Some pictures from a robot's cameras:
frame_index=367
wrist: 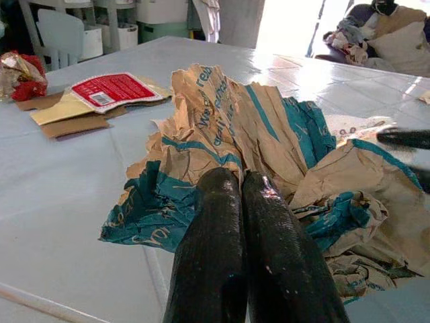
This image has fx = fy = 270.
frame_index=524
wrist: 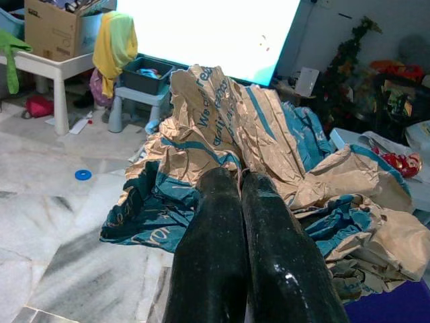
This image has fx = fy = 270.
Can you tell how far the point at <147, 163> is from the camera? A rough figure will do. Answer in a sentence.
The camera sees the point at <147, 163> at a depth of 12 centimeters.
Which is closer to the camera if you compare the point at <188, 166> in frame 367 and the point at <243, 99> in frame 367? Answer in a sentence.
Comparing how far the point at <188, 166> in frame 367 and the point at <243, 99> in frame 367 are from the camera, the nearer is the point at <188, 166> in frame 367.
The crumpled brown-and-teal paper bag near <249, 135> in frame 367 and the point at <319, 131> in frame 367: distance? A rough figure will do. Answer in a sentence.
The distance separating the crumpled brown-and-teal paper bag near <249, 135> in frame 367 and the point at <319, 131> in frame 367 is roughly 4 centimeters.
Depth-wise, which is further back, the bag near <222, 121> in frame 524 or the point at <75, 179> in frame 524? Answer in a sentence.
Of the bag near <222, 121> in frame 524 and the point at <75, 179> in frame 524, the camera is farther from the point at <75, 179> in frame 524.
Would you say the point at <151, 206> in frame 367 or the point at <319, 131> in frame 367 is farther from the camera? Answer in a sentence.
Of the point at <151, 206> in frame 367 and the point at <319, 131> in frame 367, the more remote from the camera is the point at <319, 131> in frame 367.
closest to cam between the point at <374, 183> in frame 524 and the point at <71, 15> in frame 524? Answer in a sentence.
The nearer to the camera, of the point at <374, 183> in frame 524 and the point at <71, 15> in frame 524, is the point at <374, 183> in frame 524.
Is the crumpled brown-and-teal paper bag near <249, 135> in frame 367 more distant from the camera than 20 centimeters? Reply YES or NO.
NO
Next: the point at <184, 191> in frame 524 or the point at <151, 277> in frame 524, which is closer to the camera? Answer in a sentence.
Of the point at <184, 191> in frame 524 and the point at <151, 277> in frame 524, the camera is closer to the point at <184, 191> in frame 524.
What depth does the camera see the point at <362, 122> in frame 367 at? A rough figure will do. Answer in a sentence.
The depth of the point at <362, 122> in frame 367 is 27 centimeters.
